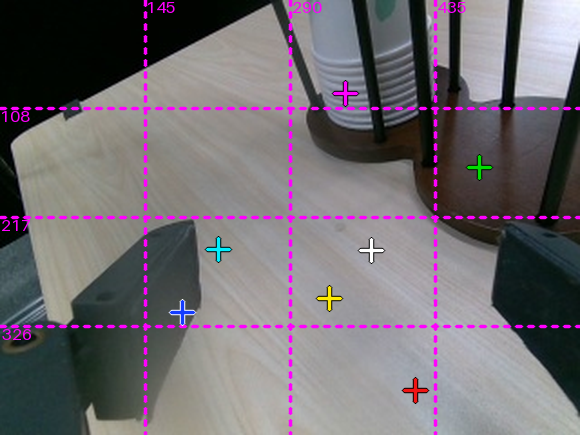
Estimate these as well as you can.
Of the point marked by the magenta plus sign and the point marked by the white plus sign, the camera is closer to the point marked by the white plus sign.
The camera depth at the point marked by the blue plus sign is 9.0 centimetres.
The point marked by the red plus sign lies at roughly 13.8 centimetres from the camera.
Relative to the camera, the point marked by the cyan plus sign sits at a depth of 22.2 centimetres.
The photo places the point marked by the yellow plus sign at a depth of 17.7 centimetres.
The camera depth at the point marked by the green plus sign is 19.1 centimetres.
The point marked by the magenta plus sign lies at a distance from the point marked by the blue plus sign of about 17.8 centimetres.
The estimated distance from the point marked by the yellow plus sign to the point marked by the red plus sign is 5.4 centimetres.
